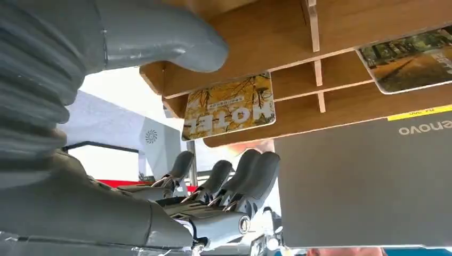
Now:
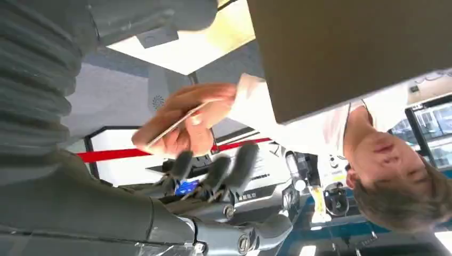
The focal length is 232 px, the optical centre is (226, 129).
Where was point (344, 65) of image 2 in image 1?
[347, 210]
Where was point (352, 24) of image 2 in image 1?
[356, 175]
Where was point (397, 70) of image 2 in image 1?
[389, 230]
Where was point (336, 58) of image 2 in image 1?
[341, 201]
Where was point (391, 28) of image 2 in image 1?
[387, 191]
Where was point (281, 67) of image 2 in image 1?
[293, 189]
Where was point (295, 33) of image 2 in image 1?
[309, 163]
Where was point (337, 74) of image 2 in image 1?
[341, 216]
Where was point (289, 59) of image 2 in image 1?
[302, 185]
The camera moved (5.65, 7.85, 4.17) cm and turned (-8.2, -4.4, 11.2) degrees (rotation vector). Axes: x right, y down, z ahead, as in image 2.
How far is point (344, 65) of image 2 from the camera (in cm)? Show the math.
In image 1: (347, 210)
Lens distortion: small
With the camera's turn undone = (347, 210) rotated by (8.2, 4.4, -11.2) degrees = (377, 151)
Disparity in y = 151 - 65 = 86 px
Pixels from centre = 151 - 129 = 22 px
Depth = (focal length * move down - pixels from centre * move ahead) / disparity = (232 * 7.85 - 22 * 4.17) / 86 = (1821.2 - 91.74) / 86 = 1729.46 / 86 = 20.1 cm
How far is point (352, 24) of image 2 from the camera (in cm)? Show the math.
In image 1: (356, 175)
Lens distortion: small
With the camera's turn undone = (356, 175) rotated by (8.2, 4.4, -11.2) degrees = (382, 114)
Disparity in y = 114 - 24 = 90 px
Pixels from centre = 114 - 129 = -15 px
Depth = (focal length * move down - pixels from centre * move ahead) / disparity = (232 * 7.85 - (-15) * 4.17) / 90 = (1821.2 - (-62.55)) / 90 = 1883.75 / 90 = 20.9 cm
